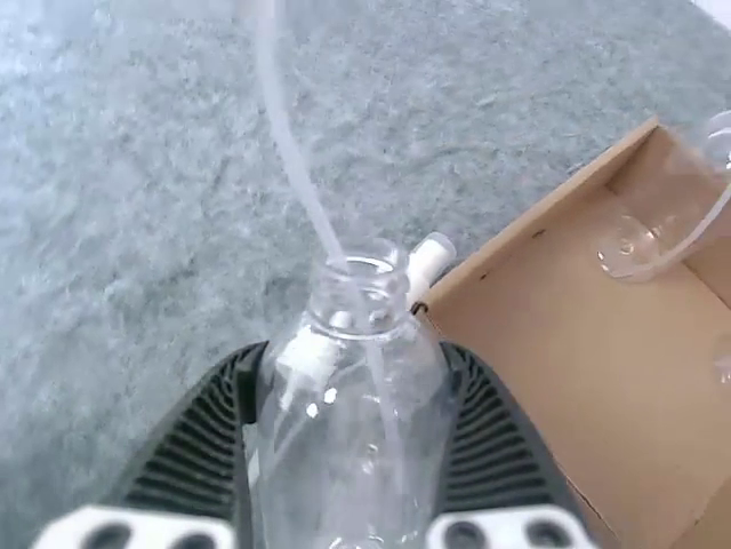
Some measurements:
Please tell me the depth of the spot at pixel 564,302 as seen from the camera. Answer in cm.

26.1 cm.

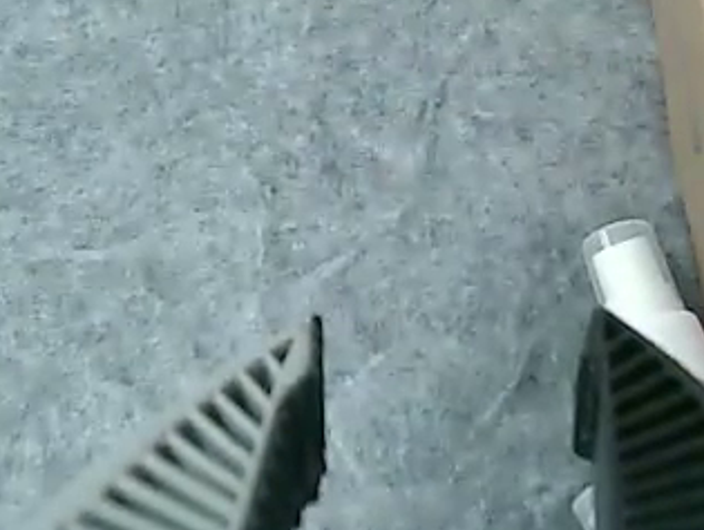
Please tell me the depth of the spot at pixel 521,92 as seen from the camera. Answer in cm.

26.5 cm.

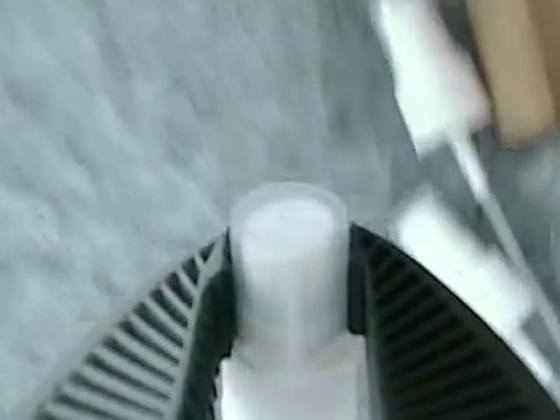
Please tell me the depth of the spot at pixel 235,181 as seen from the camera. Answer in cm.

22.3 cm.

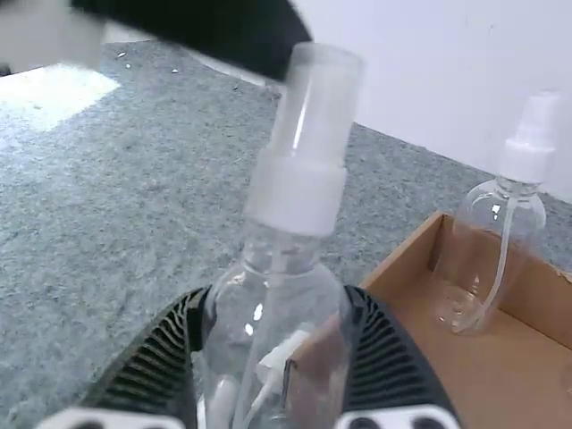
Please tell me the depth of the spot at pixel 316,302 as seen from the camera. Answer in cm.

11.3 cm.

